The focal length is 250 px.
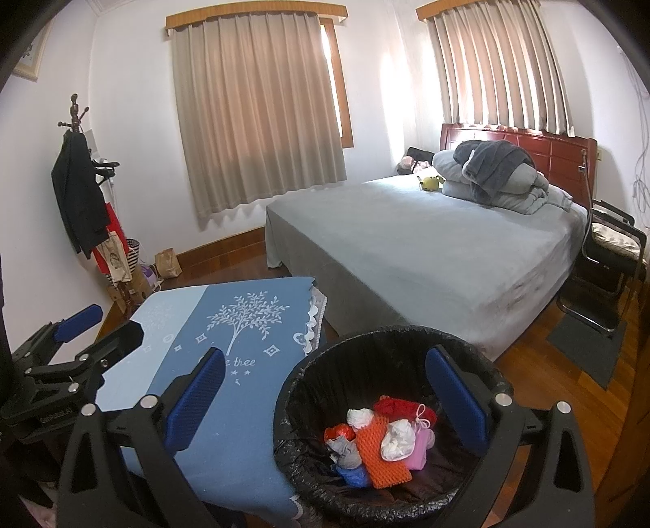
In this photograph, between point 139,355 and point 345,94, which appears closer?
point 139,355

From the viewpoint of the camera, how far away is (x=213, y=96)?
1606 millimetres

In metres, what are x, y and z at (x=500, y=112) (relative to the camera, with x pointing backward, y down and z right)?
(-1.503, -1.522, 1.616)

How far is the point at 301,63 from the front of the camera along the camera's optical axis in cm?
176.9

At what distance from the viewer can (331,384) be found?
413 millimetres

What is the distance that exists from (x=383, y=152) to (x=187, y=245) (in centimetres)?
239.8

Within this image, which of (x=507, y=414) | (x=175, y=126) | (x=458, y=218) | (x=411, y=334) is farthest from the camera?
(x=175, y=126)

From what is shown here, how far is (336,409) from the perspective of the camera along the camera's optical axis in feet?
1.388

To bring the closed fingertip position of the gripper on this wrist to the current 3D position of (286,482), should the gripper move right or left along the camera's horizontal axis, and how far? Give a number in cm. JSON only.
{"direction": "left", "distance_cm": 5.1}

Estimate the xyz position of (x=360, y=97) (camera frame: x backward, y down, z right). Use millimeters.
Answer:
(-2264, -2014, 393)

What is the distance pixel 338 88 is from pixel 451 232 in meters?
2.227

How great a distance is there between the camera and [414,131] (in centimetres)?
271.5

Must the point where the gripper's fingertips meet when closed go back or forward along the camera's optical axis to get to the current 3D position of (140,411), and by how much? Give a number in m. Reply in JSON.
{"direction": "back", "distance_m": 0.066}

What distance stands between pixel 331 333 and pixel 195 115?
2100mm

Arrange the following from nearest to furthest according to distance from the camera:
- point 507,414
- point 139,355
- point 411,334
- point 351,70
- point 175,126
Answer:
point 507,414 → point 411,334 → point 139,355 → point 175,126 → point 351,70

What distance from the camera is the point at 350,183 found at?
264.1cm

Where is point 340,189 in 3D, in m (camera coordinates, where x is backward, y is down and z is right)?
(-1.885, -0.684, 0.116)

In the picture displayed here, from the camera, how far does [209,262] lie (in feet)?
7.430

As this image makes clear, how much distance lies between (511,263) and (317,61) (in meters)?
2.509

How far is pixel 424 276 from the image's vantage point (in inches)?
26.30

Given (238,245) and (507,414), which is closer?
(507,414)

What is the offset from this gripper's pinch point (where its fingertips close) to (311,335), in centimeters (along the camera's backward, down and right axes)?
(-38.5, 8.6, -3.1)

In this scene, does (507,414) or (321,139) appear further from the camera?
(321,139)

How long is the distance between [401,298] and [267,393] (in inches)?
16.65

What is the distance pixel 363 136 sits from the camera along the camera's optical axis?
2487 millimetres

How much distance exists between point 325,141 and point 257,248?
127.4 centimetres

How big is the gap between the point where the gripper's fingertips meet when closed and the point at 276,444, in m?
0.237
